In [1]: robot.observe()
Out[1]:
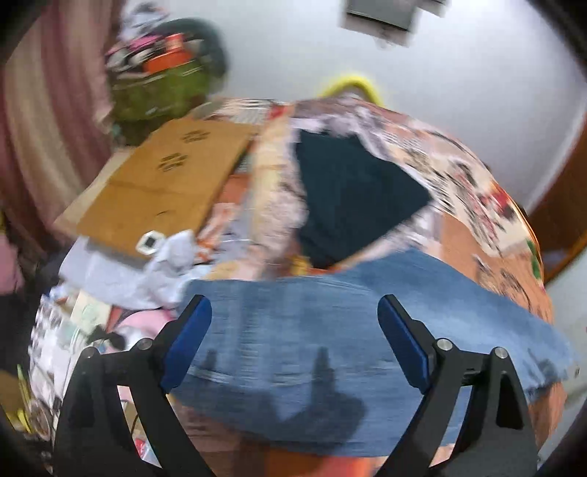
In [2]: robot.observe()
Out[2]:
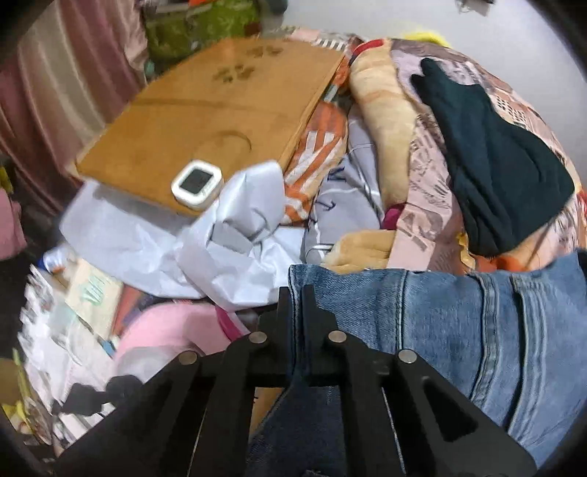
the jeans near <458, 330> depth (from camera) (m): 0.086
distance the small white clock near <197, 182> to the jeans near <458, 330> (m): 0.226
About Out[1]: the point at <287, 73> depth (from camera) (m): 1.175
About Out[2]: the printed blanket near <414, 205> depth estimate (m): 0.189
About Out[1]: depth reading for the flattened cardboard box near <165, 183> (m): 0.449
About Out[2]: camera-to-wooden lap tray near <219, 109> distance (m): 0.257
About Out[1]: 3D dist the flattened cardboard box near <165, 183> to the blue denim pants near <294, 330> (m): 0.435
